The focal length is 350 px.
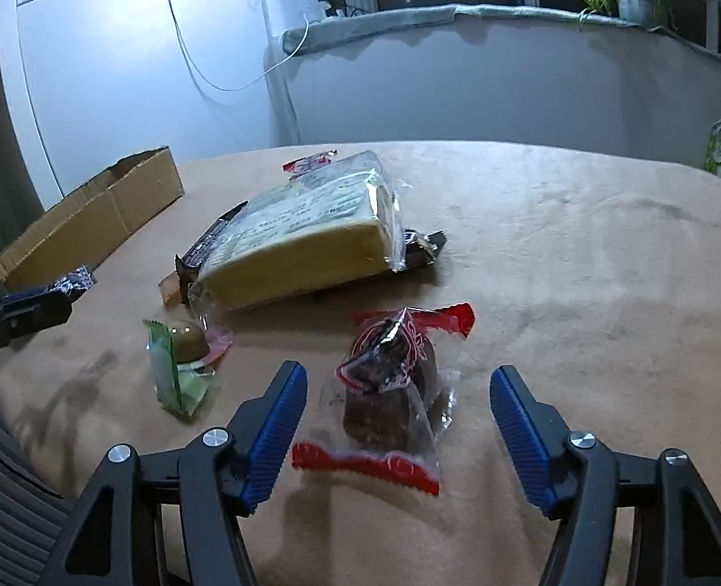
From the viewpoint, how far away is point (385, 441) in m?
0.110

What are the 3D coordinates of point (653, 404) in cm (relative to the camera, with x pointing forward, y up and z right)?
(10.3, -5.0, 12.2)

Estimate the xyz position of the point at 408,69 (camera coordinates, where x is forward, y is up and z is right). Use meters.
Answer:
(0.661, 0.497, 0.096)

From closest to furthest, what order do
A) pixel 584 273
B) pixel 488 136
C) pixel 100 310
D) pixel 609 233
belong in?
pixel 584 273, pixel 609 233, pixel 100 310, pixel 488 136

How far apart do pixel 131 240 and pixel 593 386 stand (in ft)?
1.342

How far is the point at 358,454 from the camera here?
11.0cm

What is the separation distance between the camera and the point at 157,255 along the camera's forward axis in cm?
27.4

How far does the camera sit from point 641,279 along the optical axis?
156mm

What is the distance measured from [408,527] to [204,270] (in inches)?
6.23

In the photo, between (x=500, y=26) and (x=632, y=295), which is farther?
(x=500, y=26)

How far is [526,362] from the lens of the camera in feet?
0.451

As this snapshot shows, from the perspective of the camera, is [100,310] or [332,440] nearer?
[332,440]

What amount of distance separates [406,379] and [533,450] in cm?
5.0

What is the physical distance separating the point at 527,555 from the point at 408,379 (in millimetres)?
75

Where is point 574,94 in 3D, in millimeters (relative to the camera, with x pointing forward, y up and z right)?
(558, 428, 451)

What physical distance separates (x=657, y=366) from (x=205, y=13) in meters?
0.849

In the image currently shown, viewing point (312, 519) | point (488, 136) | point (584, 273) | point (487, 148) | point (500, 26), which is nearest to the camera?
point (312, 519)

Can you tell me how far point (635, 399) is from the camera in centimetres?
10.8

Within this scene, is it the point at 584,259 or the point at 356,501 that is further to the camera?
the point at 584,259

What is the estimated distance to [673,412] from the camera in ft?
0.317

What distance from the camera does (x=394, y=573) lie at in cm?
8.6

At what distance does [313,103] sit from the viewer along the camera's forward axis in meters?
0.788

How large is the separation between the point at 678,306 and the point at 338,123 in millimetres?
835
